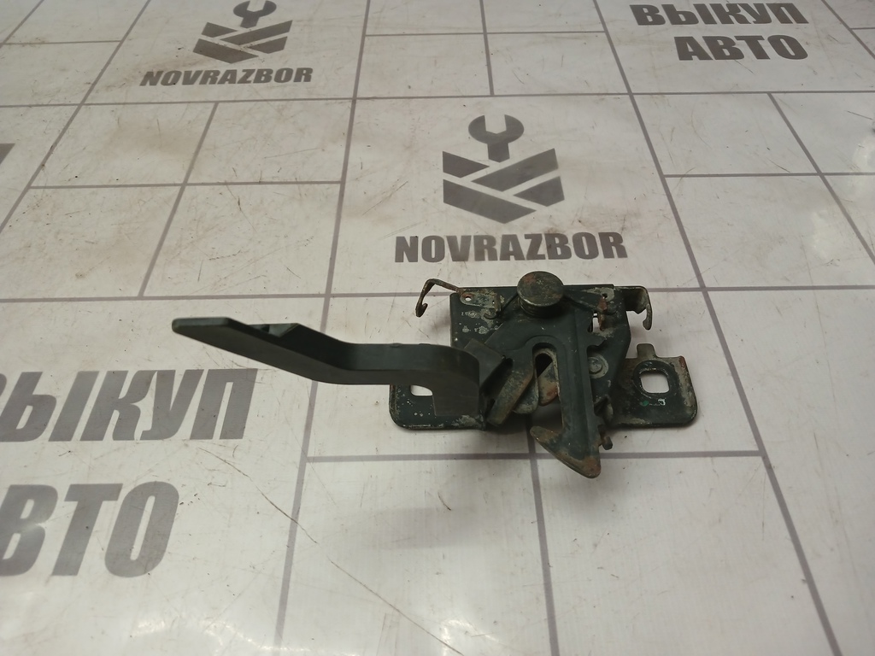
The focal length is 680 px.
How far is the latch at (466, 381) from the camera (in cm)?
30.0
